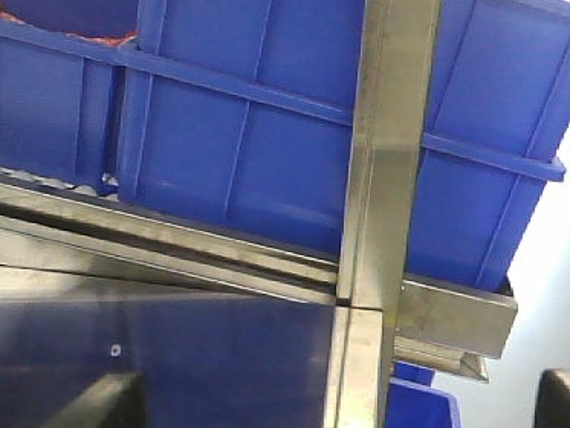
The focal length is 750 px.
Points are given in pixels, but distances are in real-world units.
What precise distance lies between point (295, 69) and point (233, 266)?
0.216 metres

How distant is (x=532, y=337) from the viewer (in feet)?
7.520

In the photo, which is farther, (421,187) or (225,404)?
(421,187)

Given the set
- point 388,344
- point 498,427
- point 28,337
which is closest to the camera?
point 28,337

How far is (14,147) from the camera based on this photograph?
2.939 feet

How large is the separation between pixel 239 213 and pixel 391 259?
0.194m

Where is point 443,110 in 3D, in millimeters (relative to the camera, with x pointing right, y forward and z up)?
(163, 769, 106)

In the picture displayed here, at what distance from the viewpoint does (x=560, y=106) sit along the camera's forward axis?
29.71 inches

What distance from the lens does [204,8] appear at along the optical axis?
2.512ft

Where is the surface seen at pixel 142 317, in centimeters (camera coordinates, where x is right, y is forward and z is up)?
(-13.2, 71.9, -9.7)

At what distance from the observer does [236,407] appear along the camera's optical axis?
1.972 feet

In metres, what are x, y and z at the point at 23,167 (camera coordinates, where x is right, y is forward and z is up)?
(-0.299, 0.903, 0.053)

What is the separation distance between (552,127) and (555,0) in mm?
129

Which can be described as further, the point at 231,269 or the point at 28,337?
the point at 231,269

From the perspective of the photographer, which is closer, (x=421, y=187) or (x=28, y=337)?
(x=28, y=337)

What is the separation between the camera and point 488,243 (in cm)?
81.8

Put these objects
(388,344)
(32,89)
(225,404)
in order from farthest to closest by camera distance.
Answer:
1. (32,89)
2. (388,344)
3. (225,404)

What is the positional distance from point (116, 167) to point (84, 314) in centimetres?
20.2

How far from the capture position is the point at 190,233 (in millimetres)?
805

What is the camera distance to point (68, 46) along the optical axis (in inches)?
32.21

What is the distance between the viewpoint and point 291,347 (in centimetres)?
69.1

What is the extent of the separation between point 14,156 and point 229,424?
47.2 centimetres

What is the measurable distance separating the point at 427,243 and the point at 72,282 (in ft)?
1.224
